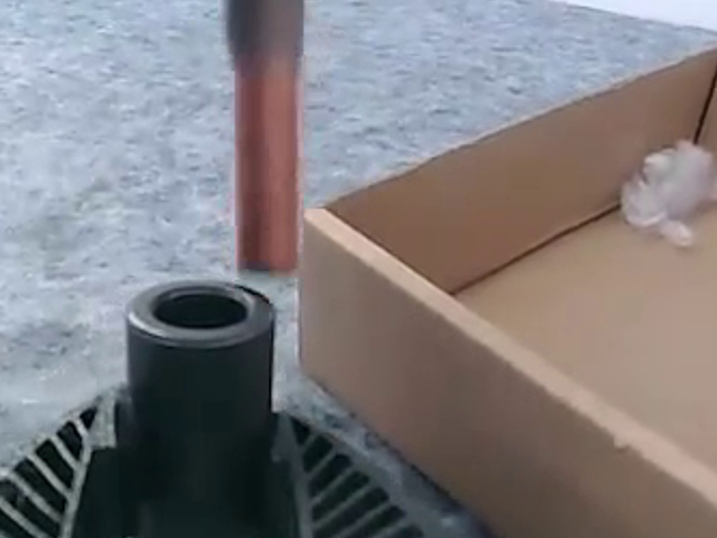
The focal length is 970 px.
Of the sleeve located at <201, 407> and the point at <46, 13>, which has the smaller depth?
The sleeve located at <201, 407>.
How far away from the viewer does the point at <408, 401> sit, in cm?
That's 17.2 centimetres.
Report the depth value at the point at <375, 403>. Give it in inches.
The camera is 7.1 inches from the point at <375, 403>.
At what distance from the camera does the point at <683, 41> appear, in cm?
Maybe 40.1 centimetres.
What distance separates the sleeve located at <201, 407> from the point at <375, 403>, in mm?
Close to 71 millimetres.
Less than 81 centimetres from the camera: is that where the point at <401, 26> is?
Yes.
